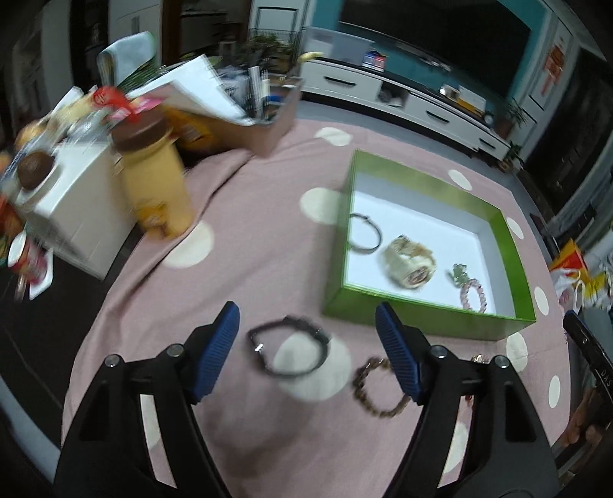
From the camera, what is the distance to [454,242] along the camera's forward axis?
326 millimetres

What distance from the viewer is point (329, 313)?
219 mm

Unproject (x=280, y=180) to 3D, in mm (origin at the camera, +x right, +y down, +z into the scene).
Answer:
(-38, -91, 335)

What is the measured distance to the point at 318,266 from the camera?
262 millimetres

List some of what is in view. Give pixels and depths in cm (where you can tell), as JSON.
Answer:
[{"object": "pink dotted cloth", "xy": [249, 249], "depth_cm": 25.8}, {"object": "black watch", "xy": [289, 346], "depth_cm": 20.4}, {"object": "pink bead bracelet", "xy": [475, 295]}, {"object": "cream watch", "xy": [408, 261], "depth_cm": 23.9}, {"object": "thin black bangle", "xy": [365, 231]}, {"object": "brown bead bracelet", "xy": [377, 387]}]

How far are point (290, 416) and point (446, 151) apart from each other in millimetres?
2090

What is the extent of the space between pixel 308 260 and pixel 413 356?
0.647 feet

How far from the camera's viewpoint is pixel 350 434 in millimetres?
160

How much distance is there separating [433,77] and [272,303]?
7.393 feet

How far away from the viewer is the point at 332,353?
8.14 inches

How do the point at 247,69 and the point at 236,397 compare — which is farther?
the point at 247,69

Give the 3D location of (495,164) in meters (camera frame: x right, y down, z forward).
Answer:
(1.997, -0.823, 1.795)

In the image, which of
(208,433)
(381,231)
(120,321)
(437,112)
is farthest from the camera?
(437,112)

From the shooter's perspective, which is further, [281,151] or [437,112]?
[437,112]

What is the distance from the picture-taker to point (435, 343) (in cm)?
22.5

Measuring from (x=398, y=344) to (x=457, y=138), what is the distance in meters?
2.19

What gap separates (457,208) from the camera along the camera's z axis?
32.2 cm

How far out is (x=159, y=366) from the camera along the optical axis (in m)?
0.06
